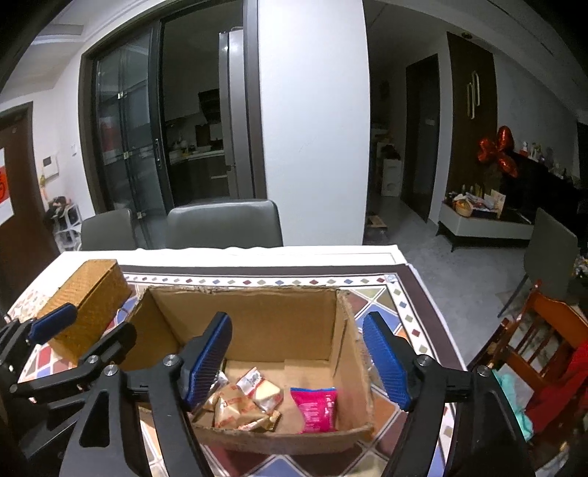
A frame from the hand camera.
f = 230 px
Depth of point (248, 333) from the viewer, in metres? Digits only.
0.266
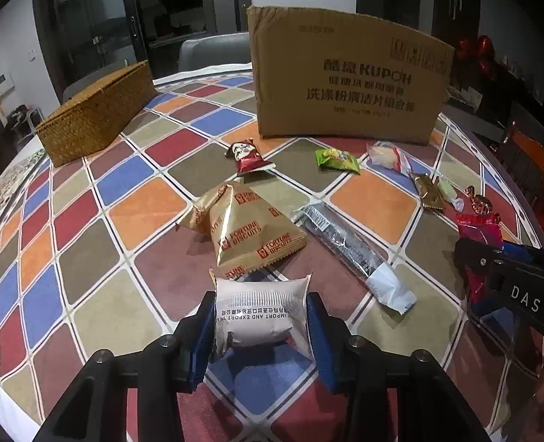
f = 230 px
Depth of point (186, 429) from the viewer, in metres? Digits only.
0.083
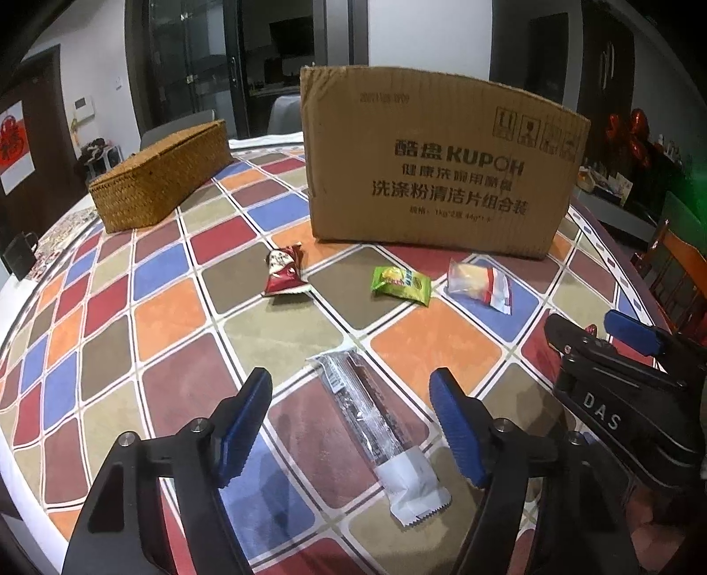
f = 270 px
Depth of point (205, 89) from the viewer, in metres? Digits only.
1.980
